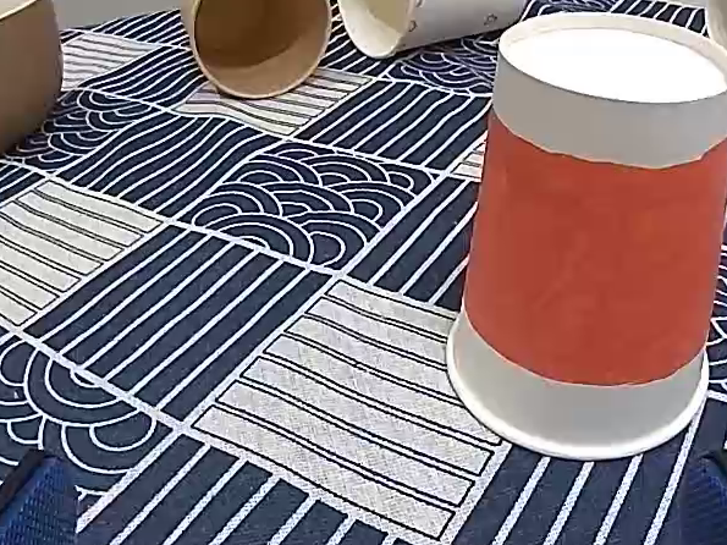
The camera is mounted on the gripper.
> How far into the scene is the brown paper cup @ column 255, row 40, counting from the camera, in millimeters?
384 mm
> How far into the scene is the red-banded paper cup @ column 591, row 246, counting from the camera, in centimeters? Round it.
15 cm
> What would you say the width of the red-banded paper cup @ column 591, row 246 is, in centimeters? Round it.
6 cm
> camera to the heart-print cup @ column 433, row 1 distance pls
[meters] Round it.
0.36 m
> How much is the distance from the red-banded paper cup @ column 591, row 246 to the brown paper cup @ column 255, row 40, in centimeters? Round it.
28 cm
